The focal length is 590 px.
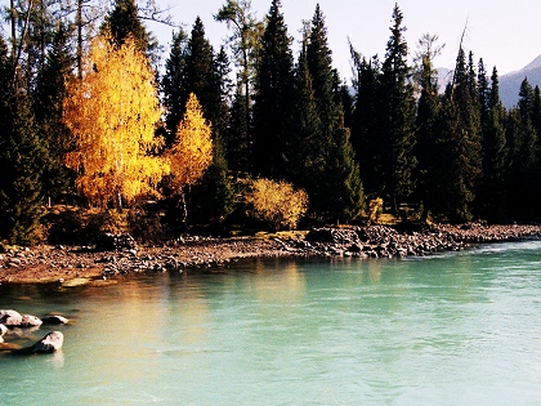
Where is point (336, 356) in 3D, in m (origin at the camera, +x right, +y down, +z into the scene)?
(1.57, 3.62, 13.84)

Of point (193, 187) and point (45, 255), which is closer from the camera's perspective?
point (45, 255)

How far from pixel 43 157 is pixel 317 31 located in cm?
3245

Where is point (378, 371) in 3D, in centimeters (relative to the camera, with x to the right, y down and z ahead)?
(233, 365, 1259)

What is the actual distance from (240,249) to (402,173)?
2073 centimetres

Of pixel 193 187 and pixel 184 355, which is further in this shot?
pixel 193 187

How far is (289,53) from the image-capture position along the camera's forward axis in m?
54.4

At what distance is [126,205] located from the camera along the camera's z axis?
40.4 meters

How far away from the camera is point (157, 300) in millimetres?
20808

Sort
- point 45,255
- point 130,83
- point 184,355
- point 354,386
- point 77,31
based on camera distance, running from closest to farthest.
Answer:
point 354,386, point 184,355, point 45,255, point 130,83, point 77,31

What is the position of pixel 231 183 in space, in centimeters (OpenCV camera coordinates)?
(-286, -144, 4396)

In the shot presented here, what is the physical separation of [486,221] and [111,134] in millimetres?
35989

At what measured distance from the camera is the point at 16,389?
1213 centimetres

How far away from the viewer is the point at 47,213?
119 ft

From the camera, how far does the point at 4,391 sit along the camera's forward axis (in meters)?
12.0

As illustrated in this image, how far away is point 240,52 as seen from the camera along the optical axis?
57.0 m

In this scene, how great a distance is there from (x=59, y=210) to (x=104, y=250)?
6.28 m

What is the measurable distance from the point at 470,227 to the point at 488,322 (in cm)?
3425

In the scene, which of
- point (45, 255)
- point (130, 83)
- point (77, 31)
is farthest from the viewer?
point (77, 31)

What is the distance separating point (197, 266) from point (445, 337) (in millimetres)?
16789

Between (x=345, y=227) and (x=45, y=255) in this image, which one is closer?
(x=45, y=255)

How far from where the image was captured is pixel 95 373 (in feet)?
43.0

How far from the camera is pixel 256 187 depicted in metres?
41.5
